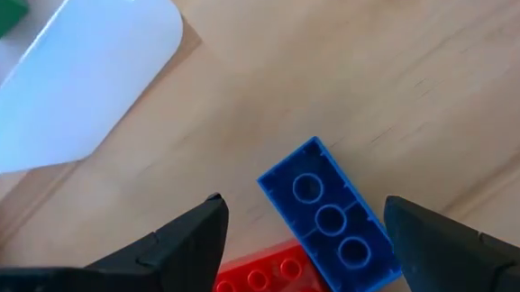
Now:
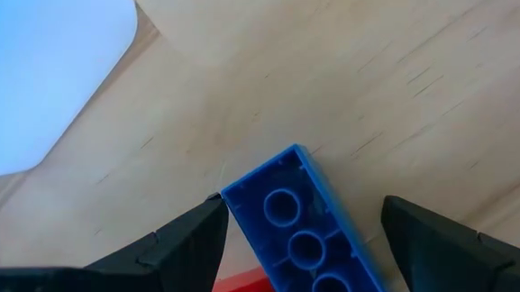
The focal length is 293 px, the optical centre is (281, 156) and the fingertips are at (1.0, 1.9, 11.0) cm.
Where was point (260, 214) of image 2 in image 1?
[290, 195]
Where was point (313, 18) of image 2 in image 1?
[334, 33]
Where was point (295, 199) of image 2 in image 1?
[318, 180]
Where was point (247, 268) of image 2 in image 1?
[283, 238]
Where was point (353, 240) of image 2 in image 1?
[368, 208]
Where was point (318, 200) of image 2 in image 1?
[338, 179]
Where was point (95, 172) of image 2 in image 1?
[141, 161]
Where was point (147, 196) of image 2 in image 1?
[189, 181]
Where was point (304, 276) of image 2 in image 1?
[329, 243]
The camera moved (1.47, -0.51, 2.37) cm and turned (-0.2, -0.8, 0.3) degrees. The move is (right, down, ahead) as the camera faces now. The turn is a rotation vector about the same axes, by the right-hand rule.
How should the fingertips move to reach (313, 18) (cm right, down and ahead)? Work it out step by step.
In image 1: (334, 33)
Lens distortion: small
Without the rotation = (334, 33) rotated by (0.2, 0.8, -0.3) degrees = (338, 31)
Disparity in x = 338 - 313 = 25 px
Pixels from centre = 338 - 281 = 57 px
Depth = (focal length * move right - pixels from centre * move ahead) / disparity = (293 * 1.47 - 57 * 2.37) / 25 = (430.71 - 135.09) / 25 = 295.62 / 25 = 11.8 cm
Right of the camera = (x - centre x) * depth / focal length = (313 - 281) * 11.8 / 293 = 1.3 cm
Down from the camera = (y - centre y) * depth / focal length = (18 - 156) * 11.8 / 293 = -5.6 cm
Offset = (right, down, depth) - fingertips = (1.3, -5.6, 11.8) - (1.0, 1.9, 11.0) = (0.3, -7.5, 0.8) cm
Between the fingers? no
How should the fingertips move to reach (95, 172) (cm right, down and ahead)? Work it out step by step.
In image 1: (141, 161)
Lens distortion: small
Without the rotation = (141, 161) rotated by (0.2, 0.8, -0.3) degrees = (146, 161)
Disparity in x = 146 - 95 = 51 px
Pixels from centre = 146 - 281 = -135 px
Depth = (focal length * move right - pixels from centre * move ahead) / disparity = (293 * 1.47 - (-135) * 2.37) / 51 = (430.71 - (-319.95)) / 51 = 750.66 / 51 = 14.7 cm
Right of the camera = (x - centre x) * depth / focal length = (95 - 281) * 14.7 / 293 = -9.3 cm
Down from the camera = (y - centre y) * depth / focal length = (172 - 156) * 14.7 / 293 = 0.8 cm
Offset = (right, down, depth) - fingertips = (-9.3, 0.8, 14.7) - (1.0, 1.9, 11.0) = (-10.3, -1.1, 3.7) cm
Between the fingers? no
